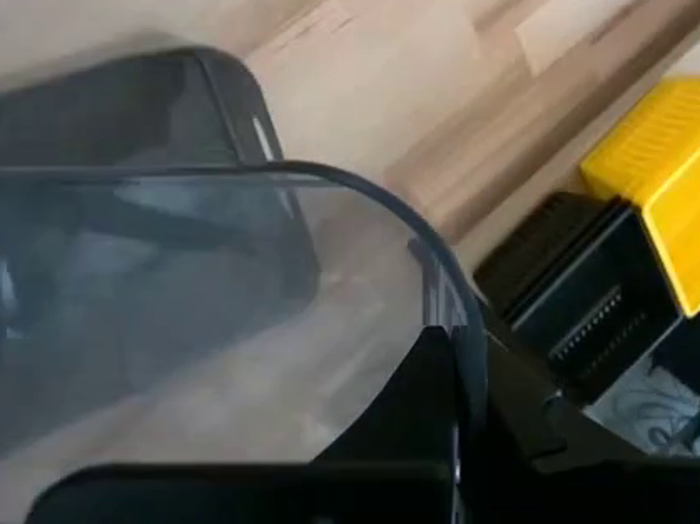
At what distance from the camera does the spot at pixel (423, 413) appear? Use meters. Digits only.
0.069
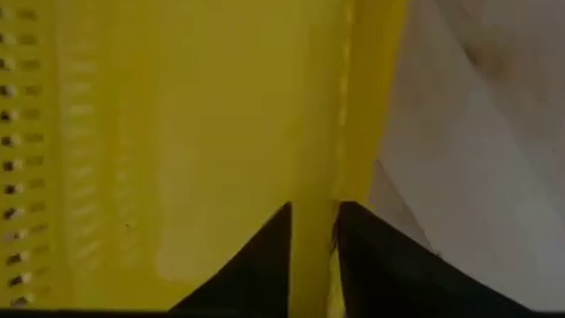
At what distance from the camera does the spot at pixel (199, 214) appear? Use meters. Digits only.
0.199
